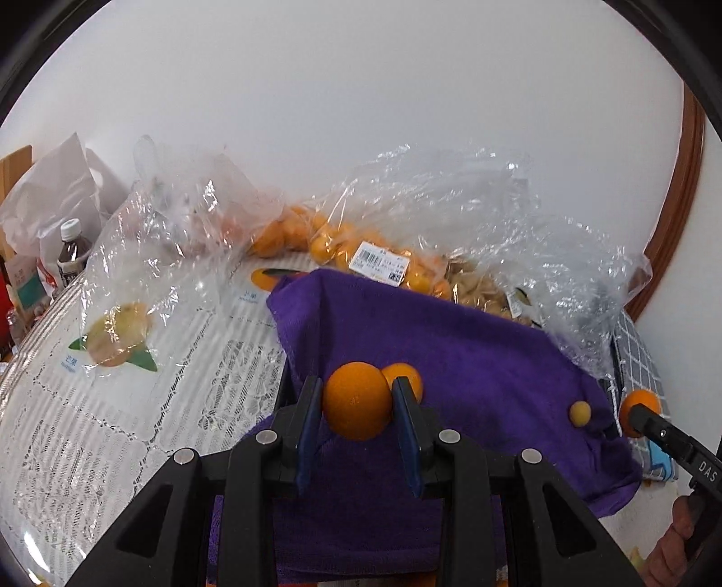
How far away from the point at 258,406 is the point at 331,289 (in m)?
0.110

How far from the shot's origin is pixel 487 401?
0.695 feet

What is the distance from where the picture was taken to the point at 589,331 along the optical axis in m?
0.272

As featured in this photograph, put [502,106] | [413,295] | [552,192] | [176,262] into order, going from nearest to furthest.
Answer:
[176,262], [413,295], [502,106], [552,192]

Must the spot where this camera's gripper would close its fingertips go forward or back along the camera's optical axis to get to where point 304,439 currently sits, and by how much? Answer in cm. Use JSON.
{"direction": "back", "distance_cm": 5.2}

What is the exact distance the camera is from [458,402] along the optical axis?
20.4 cm

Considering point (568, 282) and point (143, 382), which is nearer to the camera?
point (143, 382)

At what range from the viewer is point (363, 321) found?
0.763ft

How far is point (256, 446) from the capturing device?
0.235 feet

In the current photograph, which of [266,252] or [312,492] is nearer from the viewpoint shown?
[312,492]

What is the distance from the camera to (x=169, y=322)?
7.25 inches

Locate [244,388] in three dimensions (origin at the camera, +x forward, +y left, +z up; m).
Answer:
(0.168, 0.074, -0.048)

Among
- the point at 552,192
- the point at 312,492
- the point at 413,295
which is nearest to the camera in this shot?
the point at 312,492

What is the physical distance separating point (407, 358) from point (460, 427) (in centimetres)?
7.3

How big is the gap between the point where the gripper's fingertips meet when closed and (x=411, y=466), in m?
0.059

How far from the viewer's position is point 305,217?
0.312m

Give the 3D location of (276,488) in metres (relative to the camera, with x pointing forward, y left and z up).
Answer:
(0.065, 0.023, -0.049)

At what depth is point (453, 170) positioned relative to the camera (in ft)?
0.939

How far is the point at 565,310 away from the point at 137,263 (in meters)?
0.461

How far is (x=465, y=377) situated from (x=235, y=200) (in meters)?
0.268

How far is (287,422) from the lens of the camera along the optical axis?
3.39 inches

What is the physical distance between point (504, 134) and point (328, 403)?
414mm

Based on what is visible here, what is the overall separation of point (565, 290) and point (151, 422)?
436 mm

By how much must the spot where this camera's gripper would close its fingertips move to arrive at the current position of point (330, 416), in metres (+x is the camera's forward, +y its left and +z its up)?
(-0.021, 0.011, -0.008)

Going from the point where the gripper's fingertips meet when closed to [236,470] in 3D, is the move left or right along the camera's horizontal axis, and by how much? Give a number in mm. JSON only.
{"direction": "left", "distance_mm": 32}

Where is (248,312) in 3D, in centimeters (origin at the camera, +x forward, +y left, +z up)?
(22.1, 9.1, 0.1)
